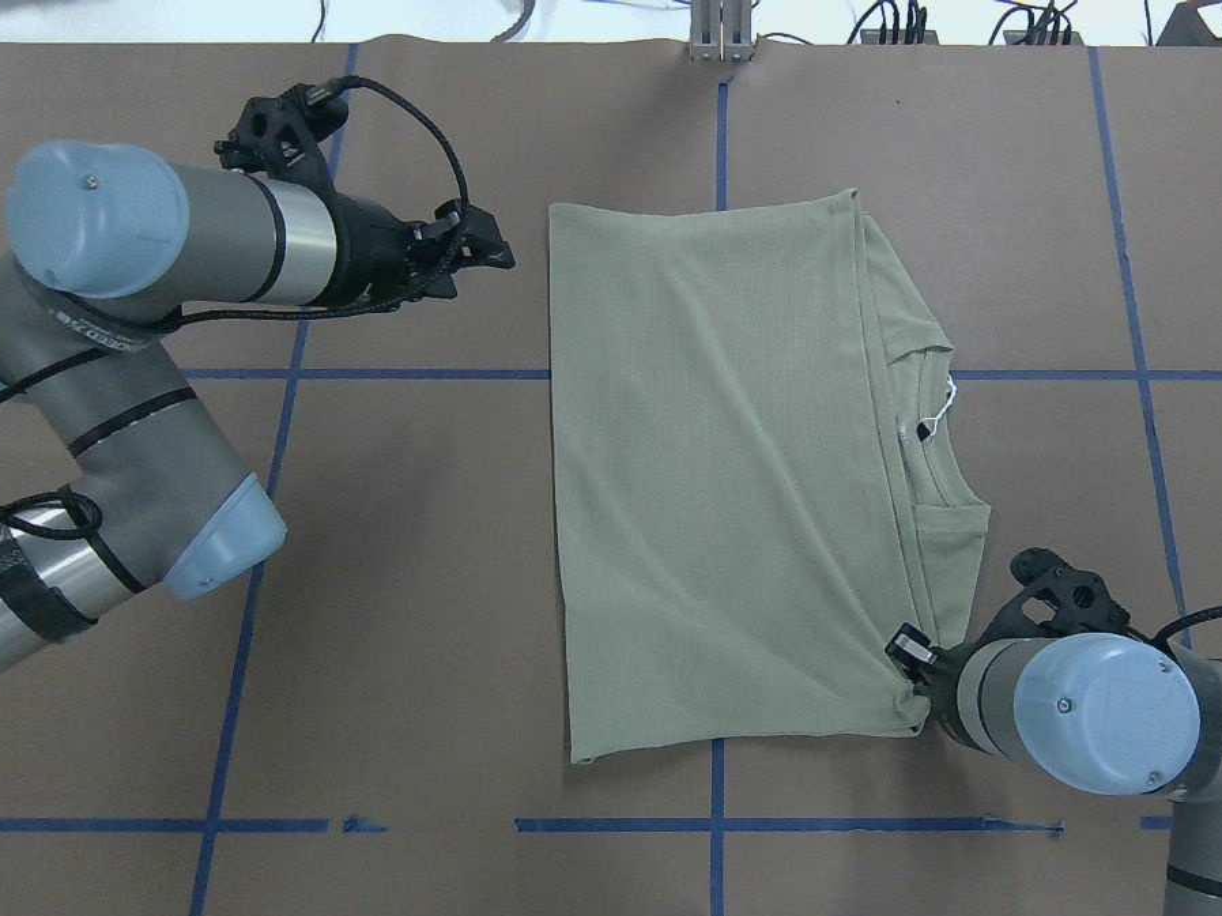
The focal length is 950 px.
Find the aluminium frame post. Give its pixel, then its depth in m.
(719, 30), 0.990 m
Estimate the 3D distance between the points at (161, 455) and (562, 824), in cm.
40.4
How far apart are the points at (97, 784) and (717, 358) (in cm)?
62.1
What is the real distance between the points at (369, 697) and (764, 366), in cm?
45.0
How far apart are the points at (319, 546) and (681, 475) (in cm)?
32.1
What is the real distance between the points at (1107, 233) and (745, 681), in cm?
58.3
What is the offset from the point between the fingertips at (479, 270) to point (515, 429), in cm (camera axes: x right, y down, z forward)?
0.1, 12.1, 11.5
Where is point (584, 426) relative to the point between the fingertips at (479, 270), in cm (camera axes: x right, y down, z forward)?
6.8, 12.0, 9.6
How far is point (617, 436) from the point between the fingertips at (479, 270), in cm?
18.9
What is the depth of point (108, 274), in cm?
47.1
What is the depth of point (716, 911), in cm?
73.5
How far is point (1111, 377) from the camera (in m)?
0.900
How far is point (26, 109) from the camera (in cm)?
99.6
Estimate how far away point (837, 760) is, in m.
0.772
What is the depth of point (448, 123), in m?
0.983
